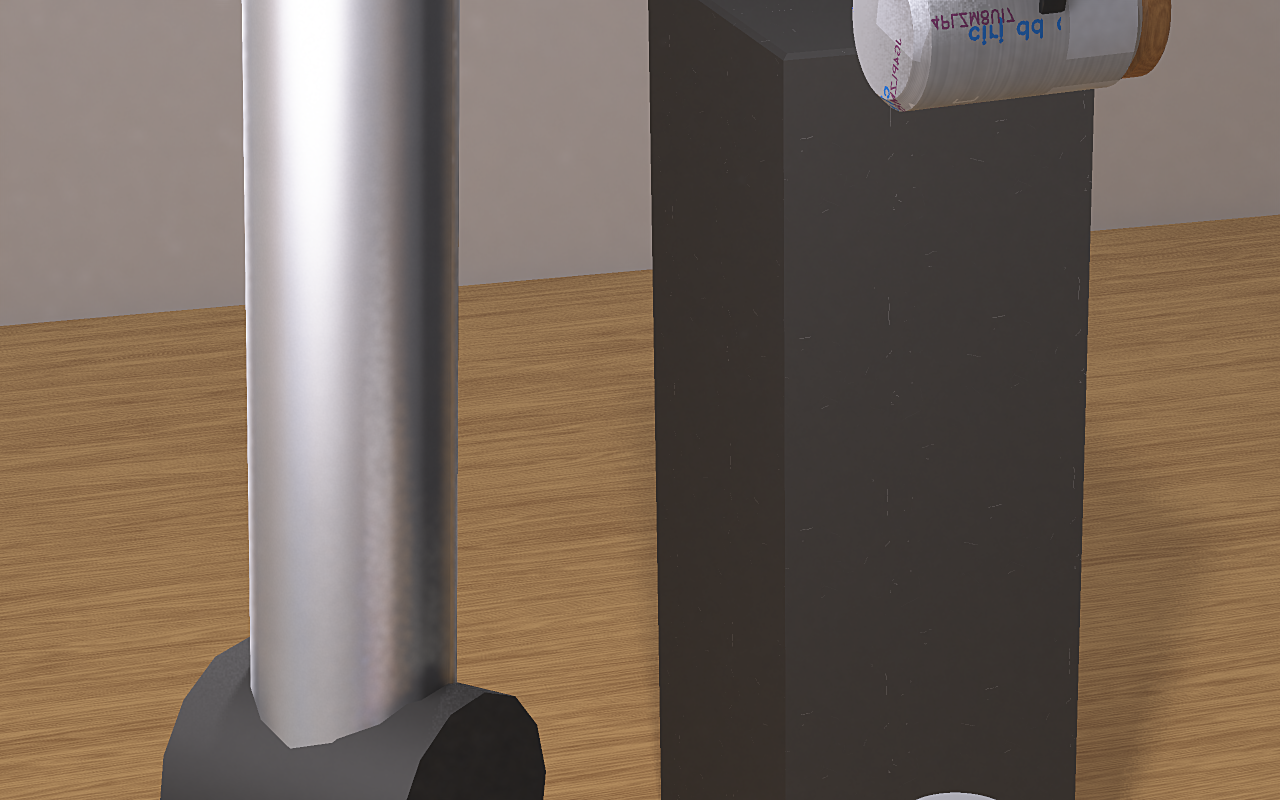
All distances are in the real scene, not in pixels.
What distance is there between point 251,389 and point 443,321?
0.07 meters

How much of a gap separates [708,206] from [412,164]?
154.5 cm

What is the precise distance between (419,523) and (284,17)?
0.585ft

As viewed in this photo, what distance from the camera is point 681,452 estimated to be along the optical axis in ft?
9.29

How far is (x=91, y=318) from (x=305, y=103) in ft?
10.97

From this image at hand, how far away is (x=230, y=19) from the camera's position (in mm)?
4343

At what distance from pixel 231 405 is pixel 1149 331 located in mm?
1134

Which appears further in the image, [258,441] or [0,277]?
[0,277]

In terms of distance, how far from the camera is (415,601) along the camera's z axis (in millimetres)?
1184

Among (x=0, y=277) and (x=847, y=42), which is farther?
(x=0, y=277)

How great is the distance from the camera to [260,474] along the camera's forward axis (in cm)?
117.9

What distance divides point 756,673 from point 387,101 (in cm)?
160.0

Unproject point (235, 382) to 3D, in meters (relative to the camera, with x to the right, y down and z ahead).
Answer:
(-0.486, -0.021, 4.177)

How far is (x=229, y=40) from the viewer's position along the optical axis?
4351 millimetres

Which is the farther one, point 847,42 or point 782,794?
point 782,794

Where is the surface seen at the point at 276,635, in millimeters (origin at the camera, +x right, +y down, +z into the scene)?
(-124, 81, 1189)

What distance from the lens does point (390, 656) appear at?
1184mm

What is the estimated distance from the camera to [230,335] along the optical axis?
434.8 cm

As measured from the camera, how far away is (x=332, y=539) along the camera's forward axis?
3.835ft

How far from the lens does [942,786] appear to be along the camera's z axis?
268.8 centimetres

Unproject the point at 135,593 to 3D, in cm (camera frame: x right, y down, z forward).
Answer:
(-51.6, 19.8, 355.6)

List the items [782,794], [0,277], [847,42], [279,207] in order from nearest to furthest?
[279,207], [847,42], [782,794], [0,277]

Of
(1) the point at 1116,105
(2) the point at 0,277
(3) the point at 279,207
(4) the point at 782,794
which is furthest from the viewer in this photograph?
(1) the point at 1116,105
